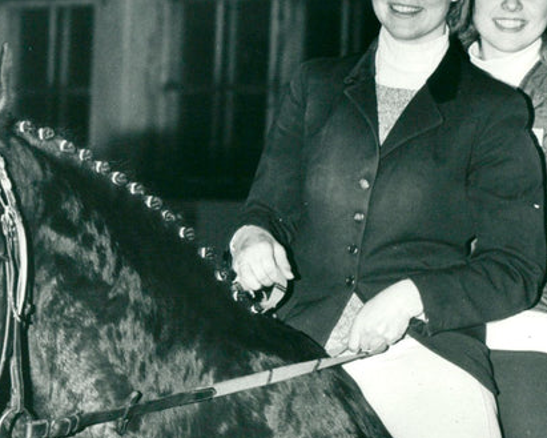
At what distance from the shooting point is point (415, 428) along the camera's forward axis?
2769 millimetres

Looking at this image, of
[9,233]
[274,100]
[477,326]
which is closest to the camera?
[9,233]

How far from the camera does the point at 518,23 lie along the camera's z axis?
325 centimetres

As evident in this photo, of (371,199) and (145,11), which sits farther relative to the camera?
(145,11)

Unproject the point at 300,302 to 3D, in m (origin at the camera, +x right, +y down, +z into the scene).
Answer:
(0.06, 0.18, 2.96)

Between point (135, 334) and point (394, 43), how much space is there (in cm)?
89

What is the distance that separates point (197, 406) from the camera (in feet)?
8.66

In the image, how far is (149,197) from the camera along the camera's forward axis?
277 cm

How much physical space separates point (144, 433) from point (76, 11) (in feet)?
19.0

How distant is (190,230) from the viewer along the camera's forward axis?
2830mm

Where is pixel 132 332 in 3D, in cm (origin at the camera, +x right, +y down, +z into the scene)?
(-27, 22, 261)

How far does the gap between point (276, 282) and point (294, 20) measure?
4910 millimetres

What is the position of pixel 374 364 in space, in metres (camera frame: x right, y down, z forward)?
(0.21, 0.30, 2.84)

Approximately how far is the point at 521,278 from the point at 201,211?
470 cm

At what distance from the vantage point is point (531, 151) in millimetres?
2784

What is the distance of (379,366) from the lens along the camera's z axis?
2833 mm

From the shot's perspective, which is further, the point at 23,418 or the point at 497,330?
the point at 497,330

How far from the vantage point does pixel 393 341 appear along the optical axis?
8.63 ft

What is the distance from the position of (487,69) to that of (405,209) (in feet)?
2.28

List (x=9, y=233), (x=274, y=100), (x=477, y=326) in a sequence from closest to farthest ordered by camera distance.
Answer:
(x=9, y=233), (x=477, y=326), (x=274, y=100)

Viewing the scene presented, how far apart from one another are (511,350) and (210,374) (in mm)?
735

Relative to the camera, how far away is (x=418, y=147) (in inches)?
111
